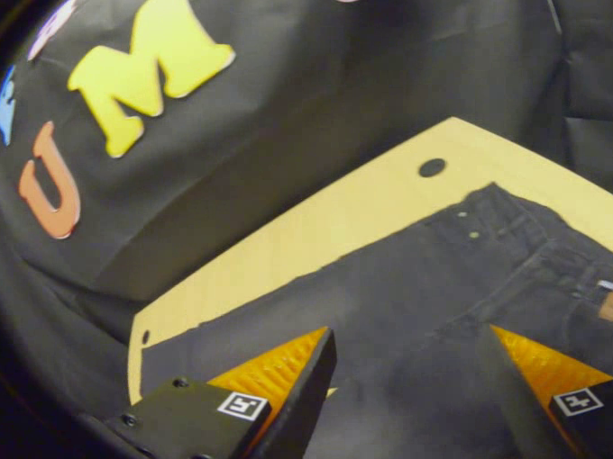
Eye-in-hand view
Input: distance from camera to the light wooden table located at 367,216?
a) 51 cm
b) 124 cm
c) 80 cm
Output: a)
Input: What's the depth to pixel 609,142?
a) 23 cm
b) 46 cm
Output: b)
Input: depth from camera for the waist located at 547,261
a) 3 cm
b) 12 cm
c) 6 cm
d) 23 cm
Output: d)
